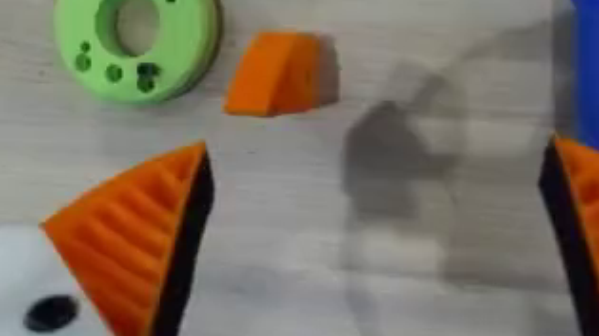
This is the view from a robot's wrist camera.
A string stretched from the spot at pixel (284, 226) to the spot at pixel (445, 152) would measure 0.099 meters.
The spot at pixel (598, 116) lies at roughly 0.305 meters from the camera.
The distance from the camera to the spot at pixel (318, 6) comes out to 0.371 meters.
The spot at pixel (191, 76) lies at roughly 0.377 meters from the camera.
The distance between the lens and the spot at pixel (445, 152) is 0.363 meters.
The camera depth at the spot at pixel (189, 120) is 0.397 meters.
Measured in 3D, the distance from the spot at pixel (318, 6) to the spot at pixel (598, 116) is 0.156 meters.
